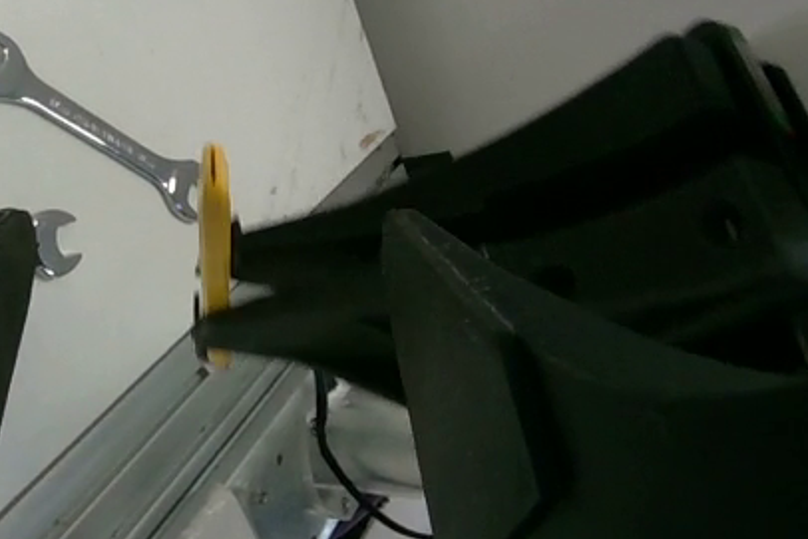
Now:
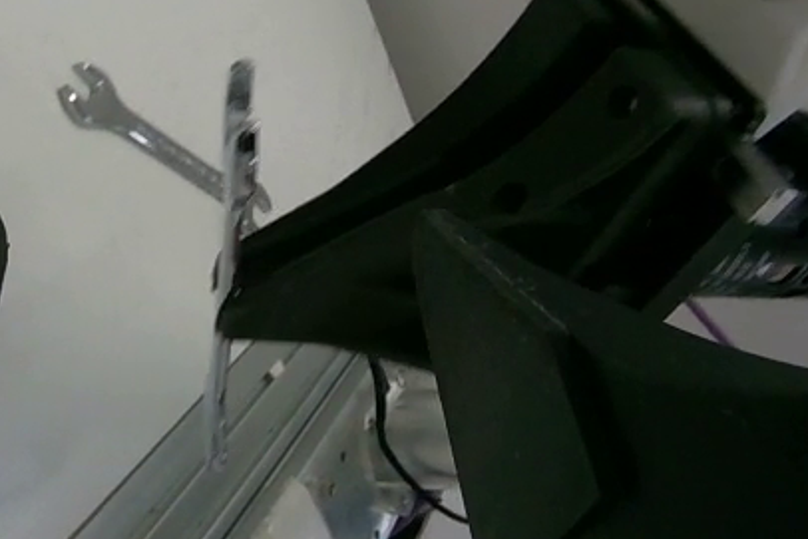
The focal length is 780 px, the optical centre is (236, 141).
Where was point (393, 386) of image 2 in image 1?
[339, 384]
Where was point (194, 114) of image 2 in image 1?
[122, 86]
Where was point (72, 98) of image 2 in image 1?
out of view
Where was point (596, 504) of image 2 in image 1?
on the gripper
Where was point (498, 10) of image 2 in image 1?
out of view
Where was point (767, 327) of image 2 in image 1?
hidden
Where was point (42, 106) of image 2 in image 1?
out of view
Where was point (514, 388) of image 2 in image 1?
on the gripper
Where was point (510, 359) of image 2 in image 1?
on the gripper
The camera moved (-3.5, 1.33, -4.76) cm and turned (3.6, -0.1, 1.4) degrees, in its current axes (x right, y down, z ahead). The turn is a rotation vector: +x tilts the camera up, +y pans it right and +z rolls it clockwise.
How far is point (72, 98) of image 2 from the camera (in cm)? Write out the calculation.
In image 1: out of view, so can't triangulate
Depth by eye: about 39.7 cm
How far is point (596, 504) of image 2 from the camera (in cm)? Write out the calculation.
In image 1: it moves with the camera, so can't triangulate
Depth by eye: about 7.6 cm
